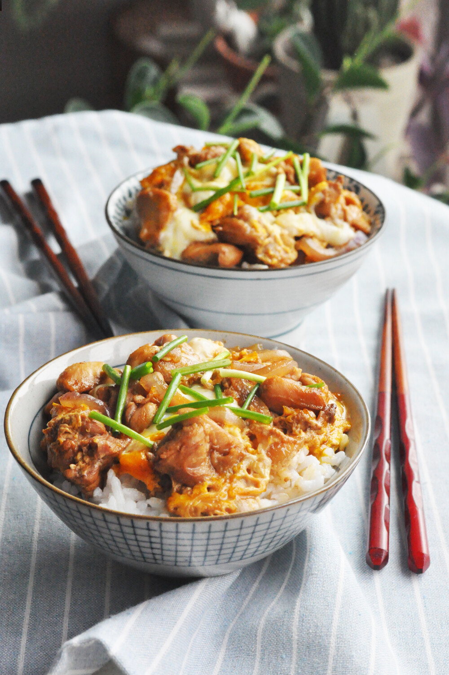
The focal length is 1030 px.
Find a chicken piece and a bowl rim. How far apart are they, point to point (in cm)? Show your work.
Chicken piece: at (80, 447), depth ≈ 41.9 cm
Bowl rim: at (182, 520), depth ≈ 38.3 cm
Offset in the image plane ≈ 4.8 cm
Depth offset = 41.9 - 38.3 = 3.6 cm
Total distance = √(offset in the image plane² + depth offset²) = √(4.8² + 3.6²) = 6.0 cm
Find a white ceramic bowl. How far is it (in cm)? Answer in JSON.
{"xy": [237, 286], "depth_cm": 55.2}
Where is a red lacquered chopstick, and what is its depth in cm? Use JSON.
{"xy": [408, 458], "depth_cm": 50.1}
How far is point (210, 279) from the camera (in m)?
0.550
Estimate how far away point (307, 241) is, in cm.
57.1
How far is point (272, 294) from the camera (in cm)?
55.9
